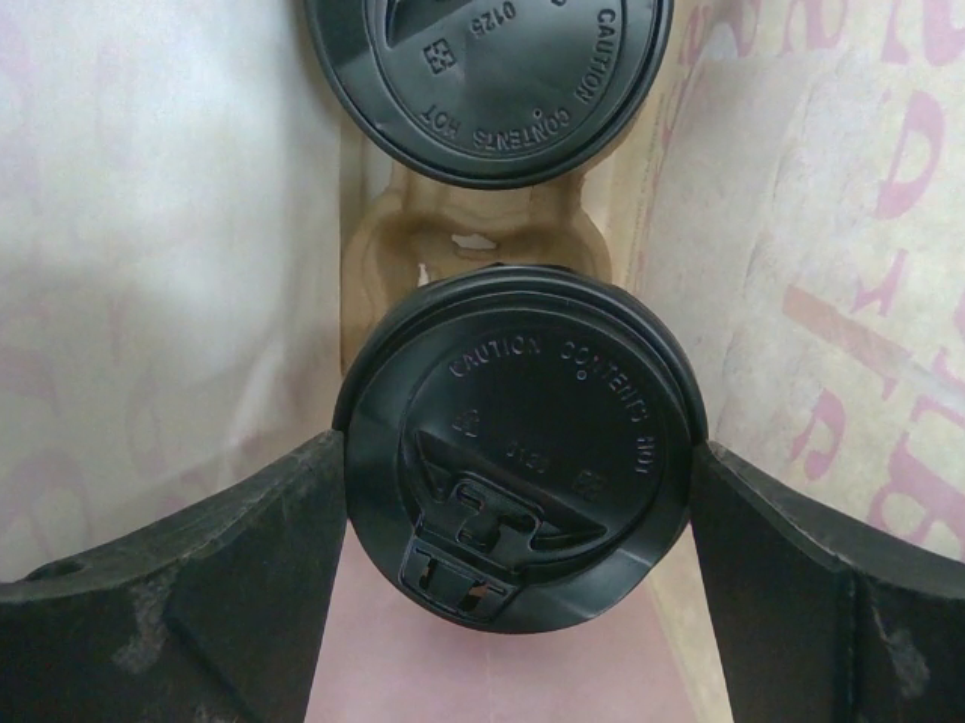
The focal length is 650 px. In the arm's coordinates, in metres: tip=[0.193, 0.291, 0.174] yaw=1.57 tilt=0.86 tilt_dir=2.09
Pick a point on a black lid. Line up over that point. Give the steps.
Black lid: pixel (519, 407)
Spot straight below the gripper: (518, 448)
Gap right in the image ≈ -0.001 m
Gap up in the image ≈ 0.012 m
Image right, in the arm's axes = (cos(yaw), sin(yaw)) = (cos(1.57), sin(1.57)) = (0.001, 1.000)
Image up, in the arm's axes = (-sin(yaw), cos(yaw)) = (-1.000, 0.001)
Move = gap right · image right + gap up · image up = -0.001 · (0.001, 1.000) + 0.012 · (-1.000, 0.001) = (-0.012, -0.001) m
New position = tip + move = (0.193, 0.291) + (-0.012, -0.001) = (0.181, 0.290) m
Length of the move = √((-0.012)² + (-0.001)²) = 0.012 m
Lined up before moving (within 0.02 m)? 0.012 < 0.02, so yes
